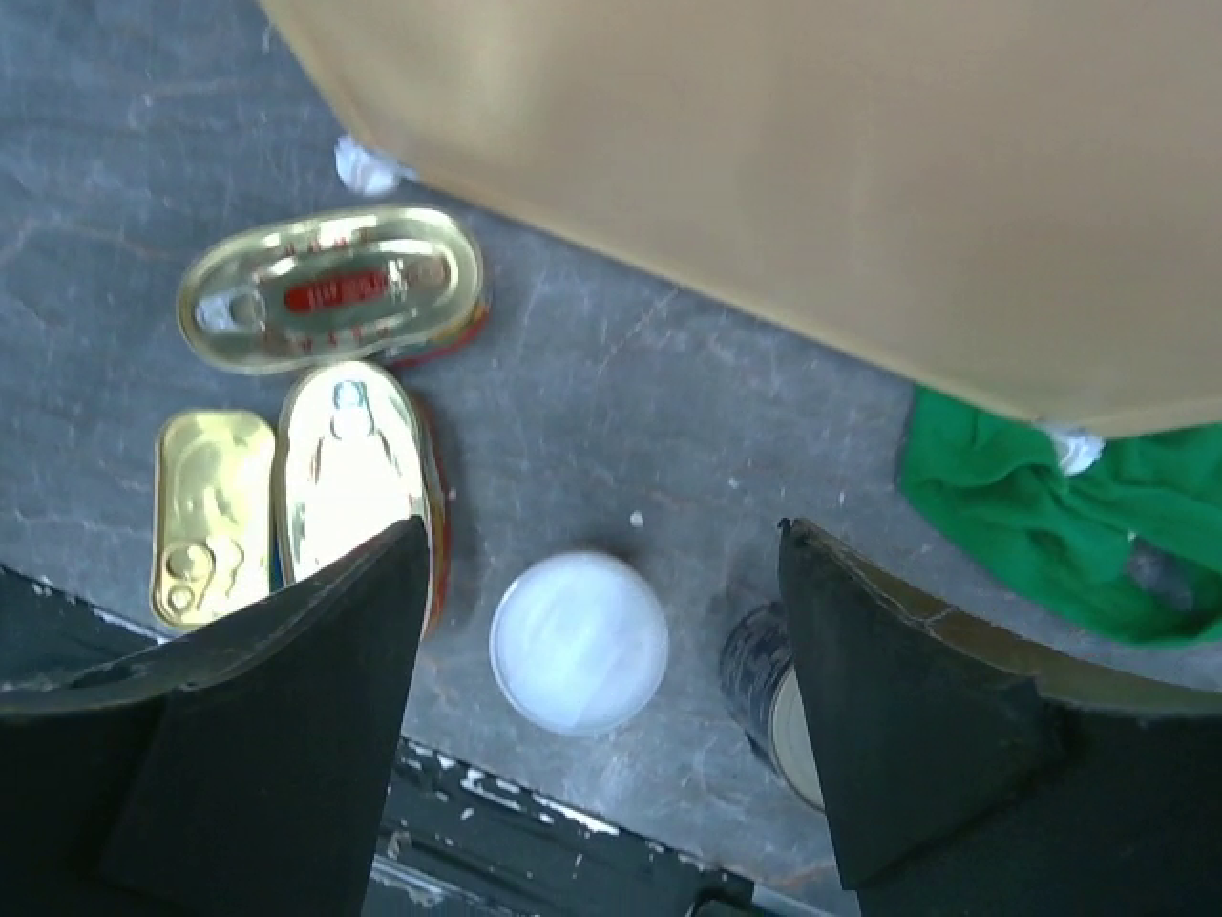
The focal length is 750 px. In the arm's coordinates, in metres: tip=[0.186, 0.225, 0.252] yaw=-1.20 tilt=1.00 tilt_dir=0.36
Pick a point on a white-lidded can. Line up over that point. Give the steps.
White-lidded can: pixel (579, 642)
Going straight down, the gripper lands at: (595, 542)
Error right in the picture ≈ -0.006 m
Error up in the picture ≈ -0.036 m
Picture right, in the arm's axes = (cos(yaw), sin(yaw)) = (cos(-1.20), sin(-1.20)) = (0.362, -0.932)
Picture up, in the arm's axes = (-sin(yaw), cos(yaw)) = (0.932, 0.362)
Move = error right * picture right + error up * picture up = -0.006 * (0.362, -0.932) + (-0.036) * (0.932, 0.362) = (-0.036, -0.007) m
Goal = tip + move = (0.186, 0.225) + (-0.036, -0.007) = (0.150, 0.218) m
Length of the move = sqrt((-0.036)^2 + (-0.007)^2) = 0.037 m
Lined up to begin with (within 0.02 m)? 0.037 >= 0.02, so no
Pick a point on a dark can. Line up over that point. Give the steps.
Dark can: pixel (774, 698)
Going straight down, the gripper lands at: (595, 542)
Error right in the picture ≈ 0.070 m
Error up in the picture ≈ -0.060 m
Picture right, in the arm's axes = (cos(yaw), sin(yaw)) = (cos(-1.20), sin(-1.20)) = (0.362, -0.932)
Picture up, in the arm's axes = (-sin(yaw), cos(yaw)) = (0.932, 0.362)
Move = error right * picture right + error up * picture up = 0.070 * (0.362, -0.932) + (-0.060) * (0.932, 0.362) = (-0.031, -0.087) m
Goal = tip + move = (0.186, 0.225) + (-0.031, -0.087) = (0.155, 0.138) m
Length of the move = sqrt((-0.031)^2 + (-0.087)^2) = 0.092 m
Lined up to begin with (within 0.02 m)? 0.092 >= 0.02, so no
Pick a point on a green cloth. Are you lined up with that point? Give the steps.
Green cloth: pixel (1032, 516)
Going straight down, the gripper lands at: (595, 542)
Error right in the picture ≈ 0.218 m
Error up in the picture ≈ 0.013 m
Picture right, in the arm's axes = (cos(yaw), sin(yaw)) = (cos(-1.20), sin(-1.20)) = (0.362, -0.932)
Picture up, in the arm's axes = (-sin(yaw), cos(yaw)) = (0.932, 0.362)
Move = error right * picture right + error up * picture up = 0.218 * (0.362, -0.932) + 0.013 * (0.932, 0.362) = (0.091, -0.198) m
Goal = tip + move = (0.186, 0.225) + (0.091, -0.198) = (0.277, 0.027) m
Length of the move = sqrt(0.091^2 + (-0.198)^2) = 0.218 m
Lined up (within 0.02 m)? 0.218 >= 0.02, so no
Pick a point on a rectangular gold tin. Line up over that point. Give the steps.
Rectangular gold tin: pixel (210, 516)
Going straight down, the gripper lands at: (595, 542)
Error right in the picture ≈ -0.177 m
Error up in the picture ≈ 0.011 m
Picture right, in the arm's axes = (cos(yaw), sin(yaw)) = (cos(-1.20), sin(-1.20)) = (0.362, -0.932)
Picture up, in the arm's axes = (-sin(yaw), cos(yaw)) = (0.932, 0.362)
Move = error right * picture right + error up * picture up = -0.177 * (0.362, -0.932) + 0.011 * (0.932, 0.362) = (-0.054, 0.169) m
Goal = tip + move = (0.186, 0.225) + (-0.054, 0.169) = (0.132, 0.394) m
Length of the move = sqrt((-0.054)^2 + 0.169^2) = 0.177 m
Lined up to begin with (within 0.02 m)? 0.177 >= 0.02, so no
